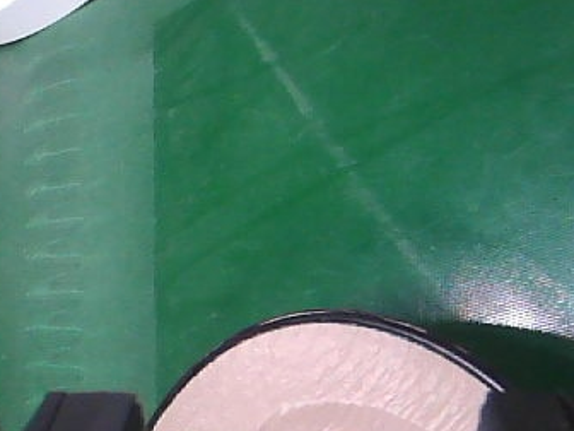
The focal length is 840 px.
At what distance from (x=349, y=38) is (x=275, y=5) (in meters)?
0.05

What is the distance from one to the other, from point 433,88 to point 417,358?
0.11 meters

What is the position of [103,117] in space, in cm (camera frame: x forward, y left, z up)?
(42.8, 9.3, 5.0)

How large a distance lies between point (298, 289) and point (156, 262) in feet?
0.28

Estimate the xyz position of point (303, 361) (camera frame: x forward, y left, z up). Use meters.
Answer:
(0.266, -0.005, -0.046)

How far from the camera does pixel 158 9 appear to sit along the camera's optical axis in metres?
0.41

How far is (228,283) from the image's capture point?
35.2 centimetres

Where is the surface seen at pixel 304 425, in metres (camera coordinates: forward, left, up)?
(0.272, -0.006, -0.068)

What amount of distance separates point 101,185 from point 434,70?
191mm

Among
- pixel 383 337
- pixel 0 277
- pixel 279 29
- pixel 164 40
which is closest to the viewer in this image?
pixel 383 337

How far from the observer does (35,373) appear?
43.5 centimetres

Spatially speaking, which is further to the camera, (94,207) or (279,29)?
(94,207)

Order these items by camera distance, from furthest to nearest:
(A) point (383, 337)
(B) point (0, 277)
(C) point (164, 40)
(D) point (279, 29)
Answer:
(B) point (0, 277) > (C) point (164, 40) > (D) point (279, 29) > (A) point (383, 337)

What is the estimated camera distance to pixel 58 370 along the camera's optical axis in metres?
0.42

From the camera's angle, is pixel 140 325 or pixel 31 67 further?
pixel 31 67

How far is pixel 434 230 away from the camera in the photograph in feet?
0.95

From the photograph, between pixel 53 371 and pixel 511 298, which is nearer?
pixel 511 298

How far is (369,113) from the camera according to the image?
1.038 feet

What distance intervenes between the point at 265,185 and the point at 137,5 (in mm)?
135

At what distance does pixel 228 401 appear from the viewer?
28.6 centimetres

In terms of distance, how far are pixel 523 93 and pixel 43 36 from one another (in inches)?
11.67

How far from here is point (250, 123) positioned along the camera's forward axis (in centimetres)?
35.8

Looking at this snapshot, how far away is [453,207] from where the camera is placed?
11.28 inches
